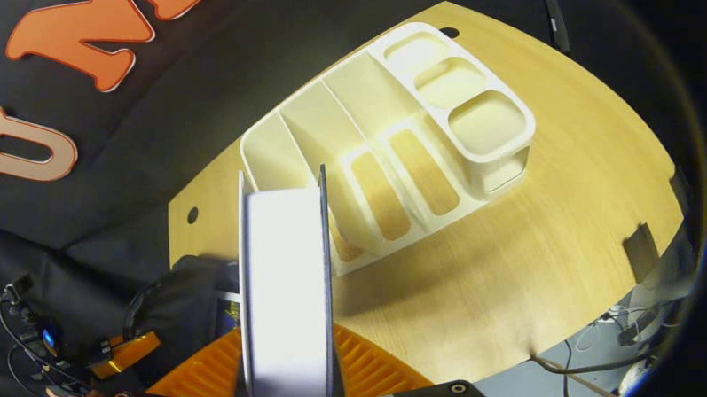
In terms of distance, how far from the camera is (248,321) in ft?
0.324

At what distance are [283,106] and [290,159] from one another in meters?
0.123

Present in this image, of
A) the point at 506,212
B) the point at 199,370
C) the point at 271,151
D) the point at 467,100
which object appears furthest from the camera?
the point at 271,151

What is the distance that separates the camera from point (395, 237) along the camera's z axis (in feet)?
1.413

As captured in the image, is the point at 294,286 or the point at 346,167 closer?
the point at 294,286

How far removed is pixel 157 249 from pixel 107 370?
832 millimetres

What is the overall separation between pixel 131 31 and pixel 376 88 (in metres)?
0.446

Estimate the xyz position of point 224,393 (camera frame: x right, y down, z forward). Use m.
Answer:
(-0.040, 0.078, 0.070)

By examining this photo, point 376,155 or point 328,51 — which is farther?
point 328,51

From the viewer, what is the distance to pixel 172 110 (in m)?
0.528

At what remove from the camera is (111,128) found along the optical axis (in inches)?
18.24

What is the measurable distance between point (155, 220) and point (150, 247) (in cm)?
14.6

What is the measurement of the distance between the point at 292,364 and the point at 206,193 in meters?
0.749

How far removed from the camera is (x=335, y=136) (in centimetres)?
48.6

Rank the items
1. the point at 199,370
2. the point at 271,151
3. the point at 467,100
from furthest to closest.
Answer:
the point at 271,151, the point at 467,100, the point at 199,370

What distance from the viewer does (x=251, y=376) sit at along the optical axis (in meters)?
0.088

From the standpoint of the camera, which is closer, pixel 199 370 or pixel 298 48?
pixel 199 370

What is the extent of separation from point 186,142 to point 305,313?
2.357 feet

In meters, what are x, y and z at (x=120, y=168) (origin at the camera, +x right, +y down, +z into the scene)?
(-0.629, -0.107, 0.583)

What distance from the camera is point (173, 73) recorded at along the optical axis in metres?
0.441

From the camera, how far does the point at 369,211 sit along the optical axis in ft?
1.547

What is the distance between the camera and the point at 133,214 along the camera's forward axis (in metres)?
0.781

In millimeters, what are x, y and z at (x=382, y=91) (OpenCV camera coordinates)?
(55, -192, 427)
